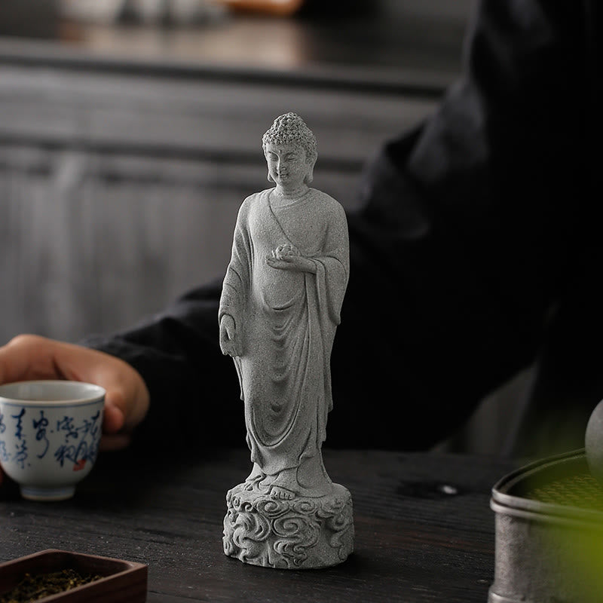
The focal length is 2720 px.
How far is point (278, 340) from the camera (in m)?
1.352
